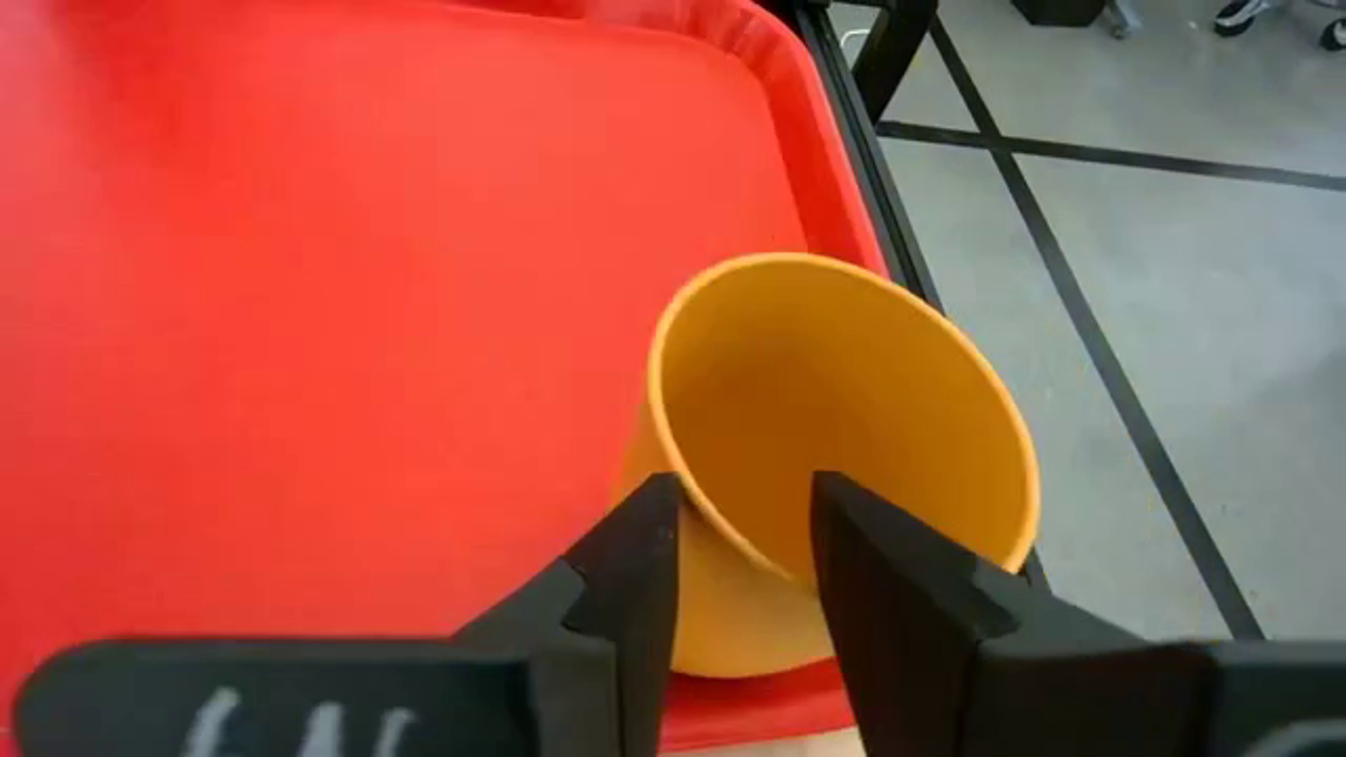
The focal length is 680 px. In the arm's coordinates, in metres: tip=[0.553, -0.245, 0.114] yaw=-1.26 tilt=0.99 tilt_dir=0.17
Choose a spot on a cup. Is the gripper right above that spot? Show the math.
Cup: pixel (814, 377)
Where the gripper would land: (636, 654)
Gap right in the picture ≈ 0.027 m
Gap up in the picture ≈ 0.045 m
Picture right, in the arm's axes = (cos(yaw), sin(yaw)) = (cos(-1.26), sin(-1.26)) = (0.306, -0.952)
Picture up, in the arm's axes = (-sin(yaw), cos(yaw)) = (0.952, 0.306)
Move = gap right * picture right + gap up * picture up = 0.027 * (0.306, -0.952) + 0.045 * (0.952, 0.306) = (0.051, -0.012) m
Target = tip + move = (0.553, -0.245) + (0.051, -0.012) = (0.604, -0.257) m
Distance to move = sqrt(0.051^2 + (-0.012)^2) = 0.052 m
Lined up (within 0.02 m)? 0.052 >= 0.02, so no
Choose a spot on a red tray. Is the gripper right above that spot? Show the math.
Red tray: pixel (366, 209)
Where the gripper would land: (636, 654)
Gap right in the picture ≈ -0.110 m
Gap up in the picture ≈ 0.151 m
Picture right, in the arm's axes = (cos(yaw), sin(yaw)) = (cos(-1.26), sin(-1.26)) = (0.306, -0.952)
Picture up, in the arm's axes = (-sin(yaw), cos(yaw)) = (0.952, 0.306)
Move = gap right * picture right + gap up * picture up = -0.110 * (0.306, -0.952) + 0.151 * (0.952, 0.306) = (0.110, 0.151) m
Target = tip + move = (0.553, -0.245) + (0.110, 0.151) = (0.663, -0.094) m
Distance to move = sqrt(0.110^2 + 0.151^2) = 0.187 m
Lined up (within 0.02 m)? 0.187 >= 0.02, so no
